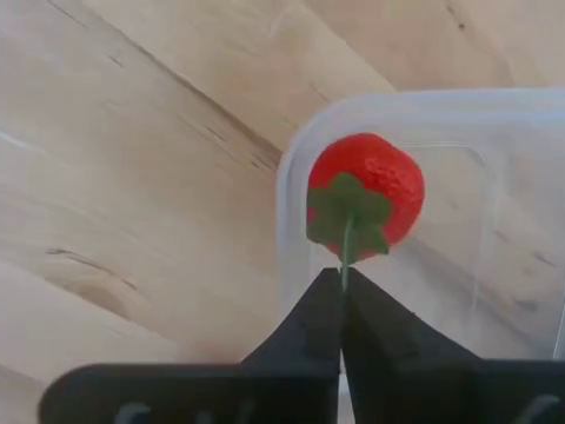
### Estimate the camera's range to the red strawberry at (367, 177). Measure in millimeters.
117 mm, roughly.

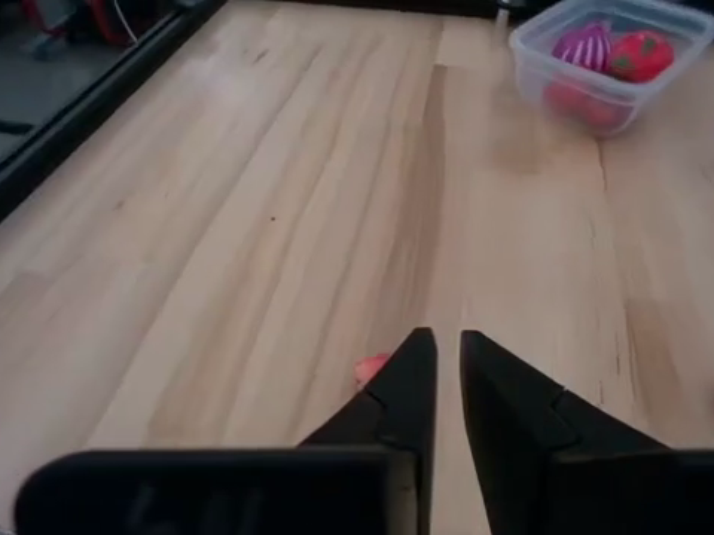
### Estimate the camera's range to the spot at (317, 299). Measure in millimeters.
272 mm, roughly.

